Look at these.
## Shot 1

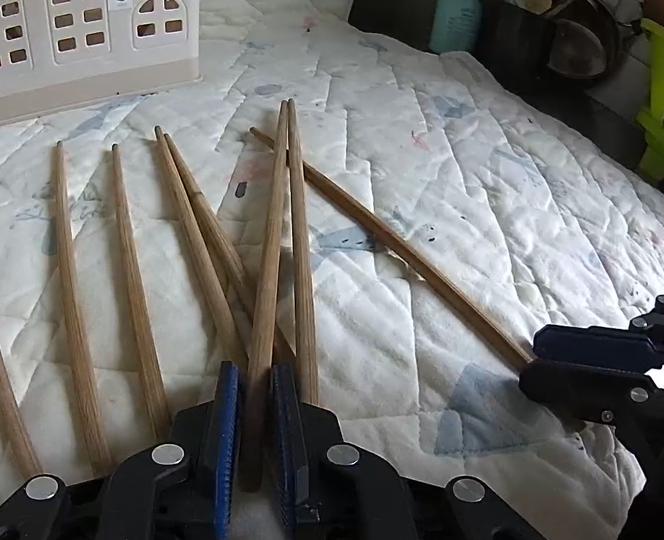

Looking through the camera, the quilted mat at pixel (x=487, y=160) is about 10.7 inches away.
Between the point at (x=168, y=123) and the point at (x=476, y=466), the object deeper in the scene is the point at (x=168, y=123).
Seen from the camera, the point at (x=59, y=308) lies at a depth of 5.2 inches.
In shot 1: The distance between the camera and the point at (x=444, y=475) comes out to 4.6 inches.
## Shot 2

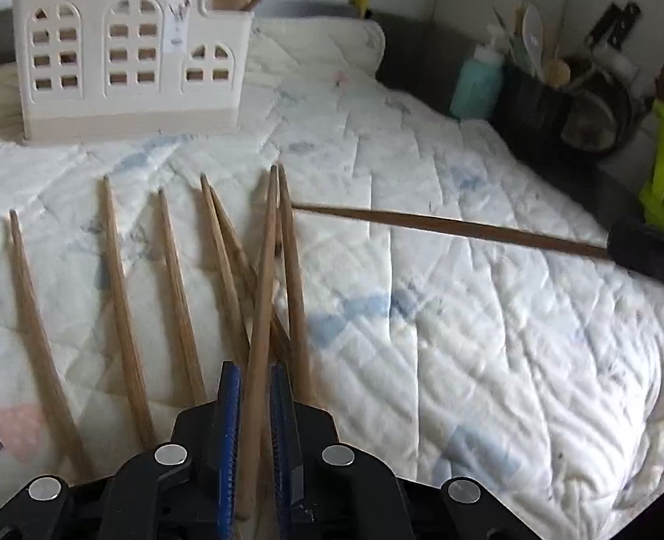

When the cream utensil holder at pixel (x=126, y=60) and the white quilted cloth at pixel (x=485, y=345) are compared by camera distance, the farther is the cream utensil holder.
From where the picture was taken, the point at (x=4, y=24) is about 9.1 inches away.
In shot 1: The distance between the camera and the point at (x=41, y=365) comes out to 4.5 inches.
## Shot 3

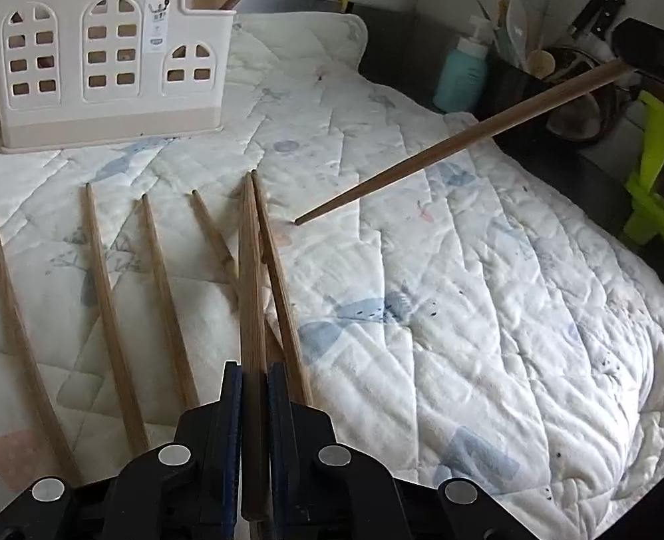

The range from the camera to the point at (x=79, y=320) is 6.2 inches.
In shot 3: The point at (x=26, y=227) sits 7.4 inches from the camera.
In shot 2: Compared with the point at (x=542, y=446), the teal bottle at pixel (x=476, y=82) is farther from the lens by 14.3 inches.
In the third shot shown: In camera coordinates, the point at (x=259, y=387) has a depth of 4.4 inches.
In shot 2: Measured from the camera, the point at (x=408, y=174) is 13.8 inches away.
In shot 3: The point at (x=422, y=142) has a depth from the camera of 16.3 inches.
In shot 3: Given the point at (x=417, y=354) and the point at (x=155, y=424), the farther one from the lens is the point at (x=417, y=354).
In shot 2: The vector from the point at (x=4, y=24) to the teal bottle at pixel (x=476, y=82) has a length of 23.3 inches.
